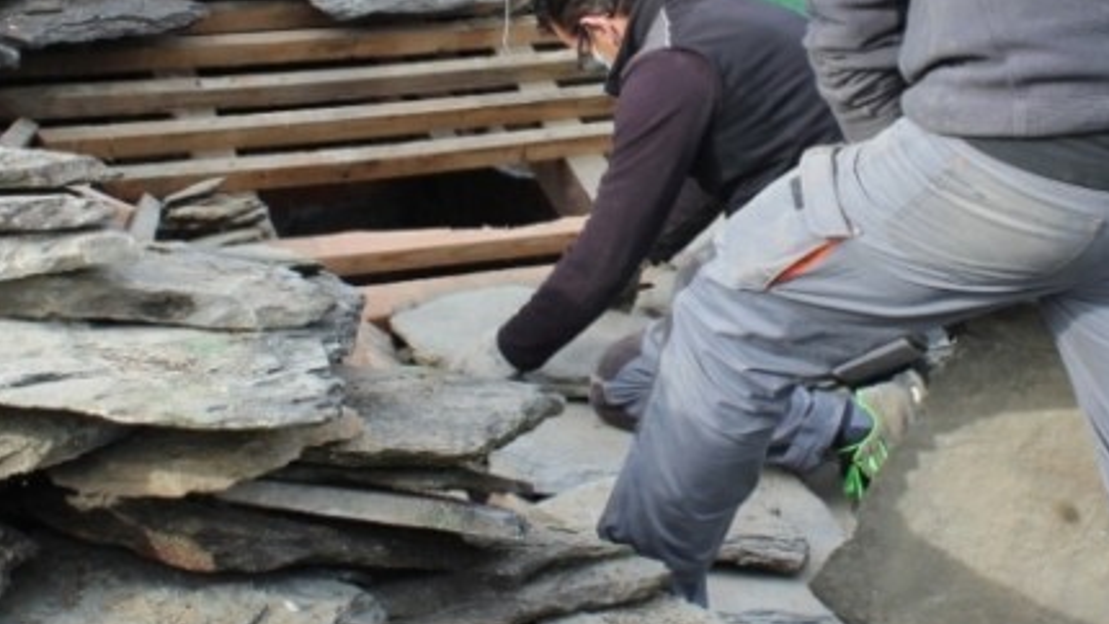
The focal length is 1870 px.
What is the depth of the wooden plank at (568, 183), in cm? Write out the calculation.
Edges: (531, 166), (606, 166)
Actual size ~ 24.0 cm
Apparent size = 606 - 531 = 75 px
Depth = focal length * actual size / apparent size = 1870 * 24.0 / 75 = 598.4 cm
